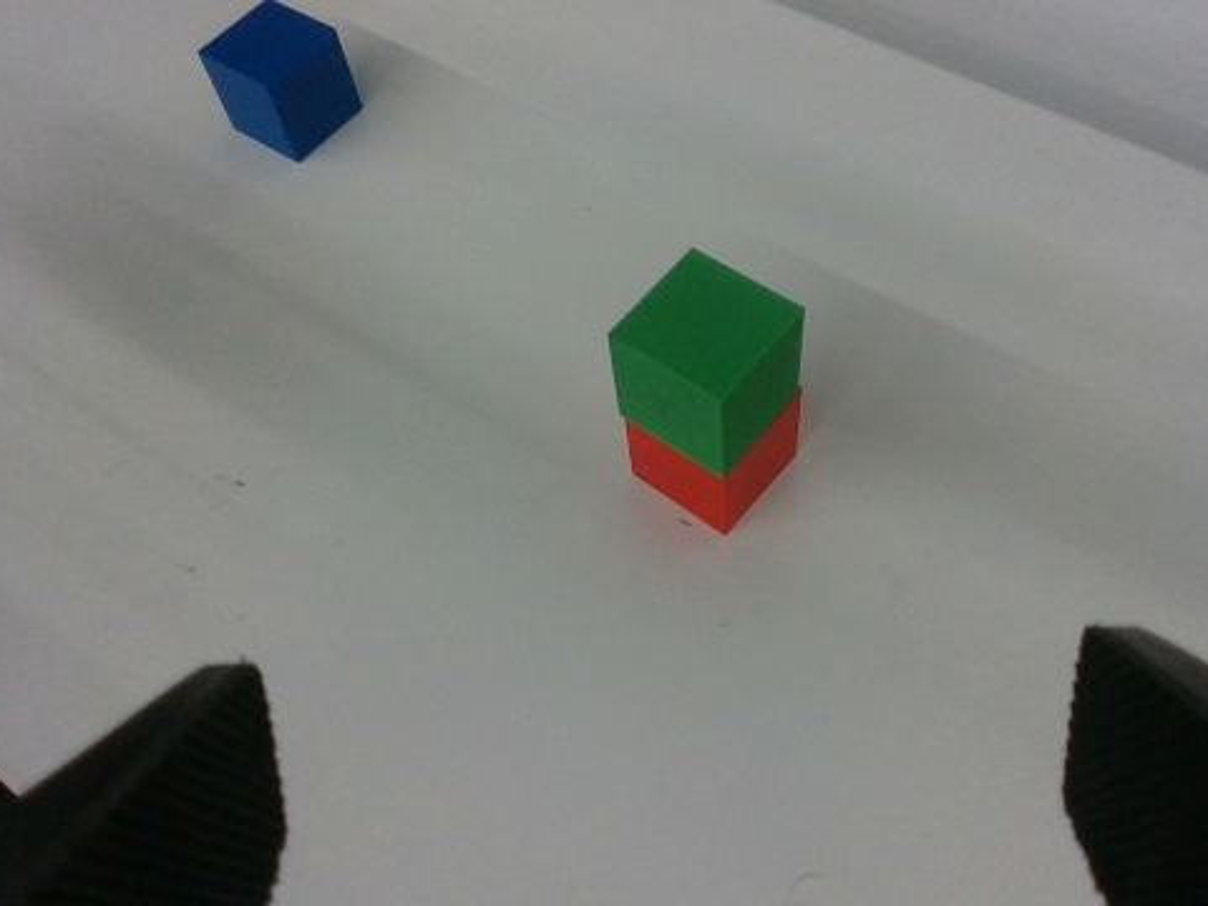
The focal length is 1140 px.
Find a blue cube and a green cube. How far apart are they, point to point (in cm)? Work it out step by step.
Blue cube: at (275, 61), depth ≈ 55.5 cm
Green cube: at (708, 341), depth ≈ 38.8 cm
Gap across the image ≈ 25.0 cm
Depth gap = 55.5 − 38.8 = 16.7 cm
Total distance = √(gap across the image² + depth gap²) = √(25.0² + 16.7²) = 30.1 cm
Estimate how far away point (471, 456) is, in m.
0.480
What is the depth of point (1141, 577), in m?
0.436
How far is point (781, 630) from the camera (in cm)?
43.4
